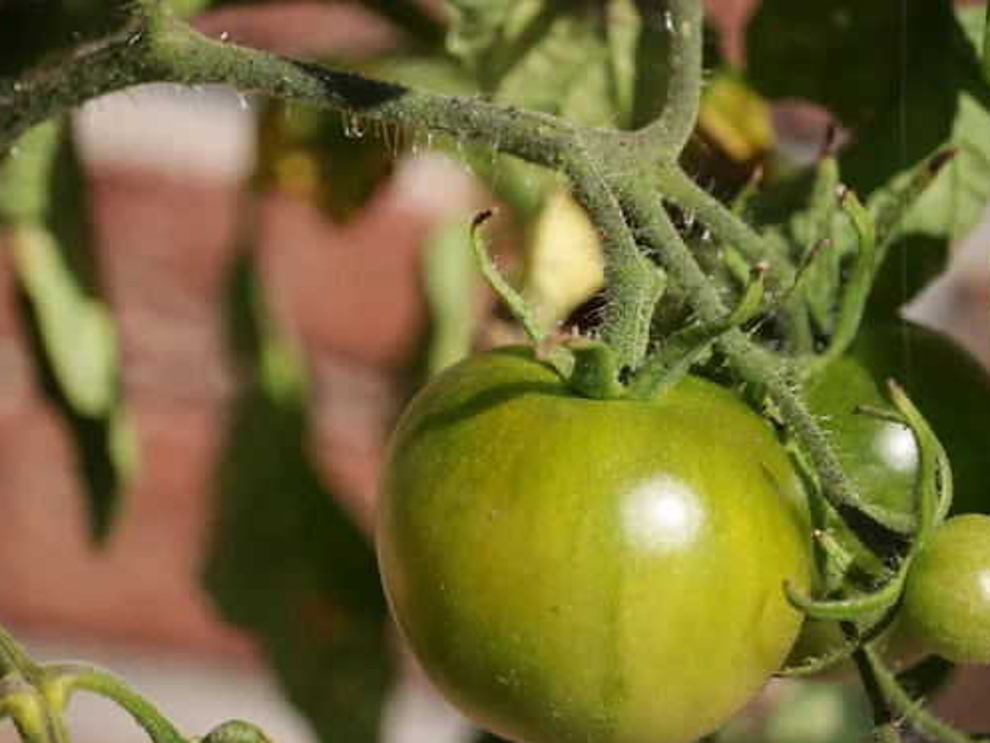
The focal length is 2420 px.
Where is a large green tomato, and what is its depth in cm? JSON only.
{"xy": [588, 556], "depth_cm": 31.3}
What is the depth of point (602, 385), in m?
0.325
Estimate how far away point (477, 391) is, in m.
0.330
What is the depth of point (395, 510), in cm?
33.1
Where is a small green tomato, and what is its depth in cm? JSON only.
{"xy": [973, 590], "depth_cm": 31.2}
